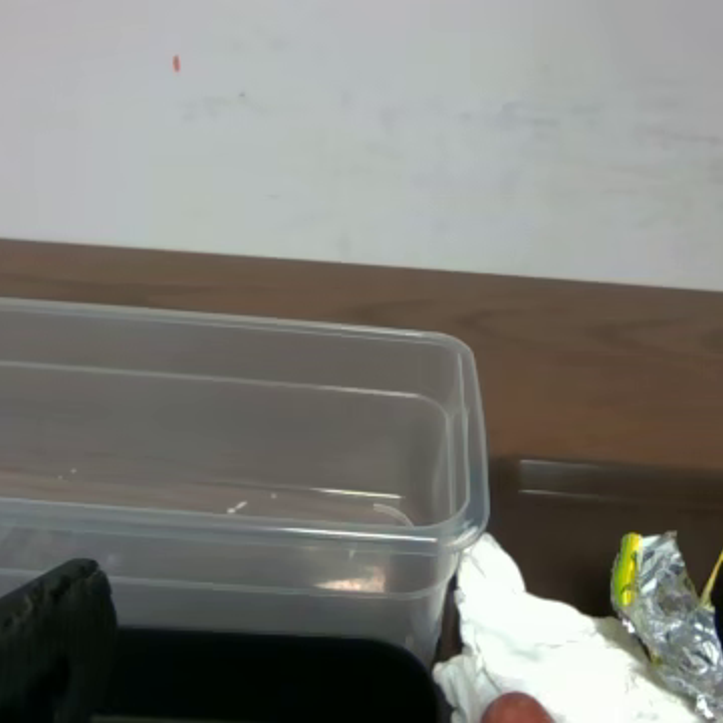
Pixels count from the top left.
(1) Mirror this picture across its vertical midline: is the dark brown tray at pixel (569, 505) now right or left of centre?
Solution: left
(2) Which side edge, left or right, would the dark brown tray at pixel (569, 505) leave the frame through if it took the longest horizontal path out?
Solution: left
(3) Should a rope on the white tissue at pixel (551, 653) be pulled rightwards to centre it in the frame?
Solution: no
